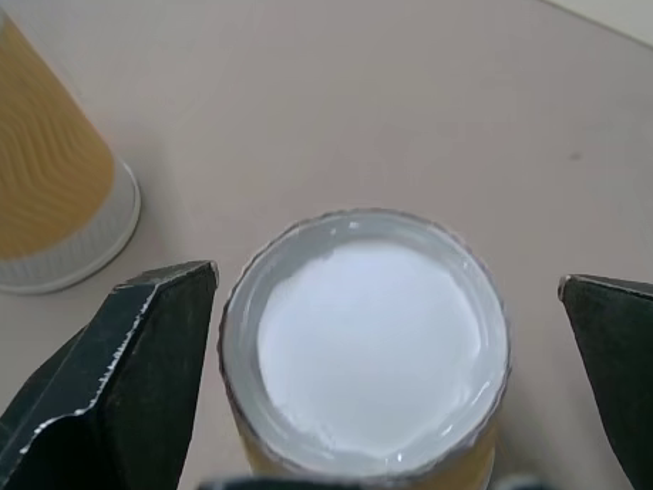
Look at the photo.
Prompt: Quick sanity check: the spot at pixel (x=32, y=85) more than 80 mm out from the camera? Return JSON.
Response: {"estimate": true}

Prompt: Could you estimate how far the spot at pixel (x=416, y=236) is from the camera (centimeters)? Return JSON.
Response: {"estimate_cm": 10.6}

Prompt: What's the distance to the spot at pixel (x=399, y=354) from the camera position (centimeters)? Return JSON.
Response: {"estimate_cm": 9.4}

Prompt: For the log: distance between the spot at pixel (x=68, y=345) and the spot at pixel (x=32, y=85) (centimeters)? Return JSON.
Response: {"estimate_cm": 11.9}

